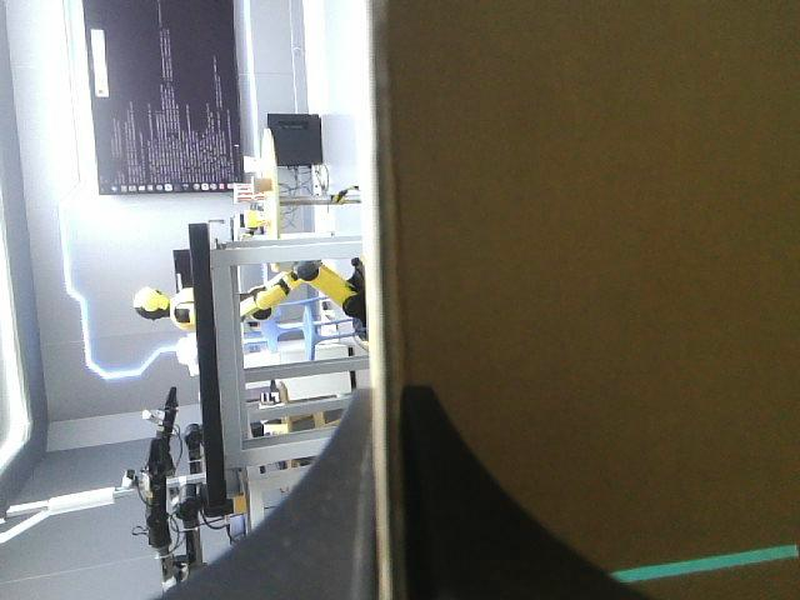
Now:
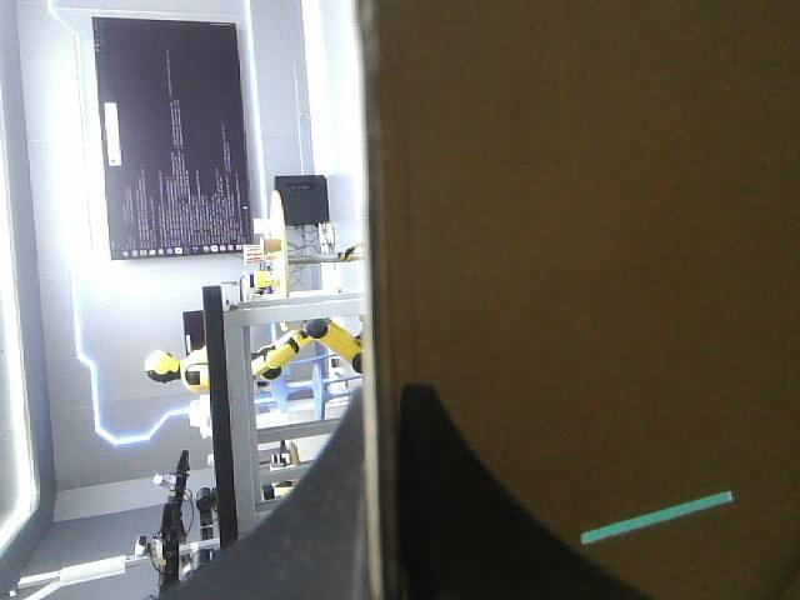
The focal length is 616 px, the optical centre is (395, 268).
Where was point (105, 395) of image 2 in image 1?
[95, 330]
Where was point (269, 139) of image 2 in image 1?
[262, 74]
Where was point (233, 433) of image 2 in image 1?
[219, 373]
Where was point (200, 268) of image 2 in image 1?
[190, 206]
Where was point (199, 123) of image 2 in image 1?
[190, 54]
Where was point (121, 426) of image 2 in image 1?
[112, 361]
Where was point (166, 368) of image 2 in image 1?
[155, 305]
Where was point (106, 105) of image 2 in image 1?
[93, 32]
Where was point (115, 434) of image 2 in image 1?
[106, 368]
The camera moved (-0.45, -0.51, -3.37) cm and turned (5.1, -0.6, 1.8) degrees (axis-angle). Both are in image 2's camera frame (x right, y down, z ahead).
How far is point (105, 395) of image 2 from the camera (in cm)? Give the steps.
In image 1: (95, 330)
Lens distortion: small
Without the rotation = (95, 330) rotated by (-5.1, 0.6, -1.8) degrees = (102, 395)
Disparity in x = 102 - 105 = -3 px, too small to triangulate
Depth ~ 489.0 cm
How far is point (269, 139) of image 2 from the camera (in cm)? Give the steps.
In image 1: (262, 74)
Lens distortion: small
Without the rotation = (262, 74) rotated by (-5.1, 0.6, -1.8) degrees = (267, 137)
Disparity in x = 267 - 269 = -2 px, too small to triangulate
Depth ~ 518.5 cm
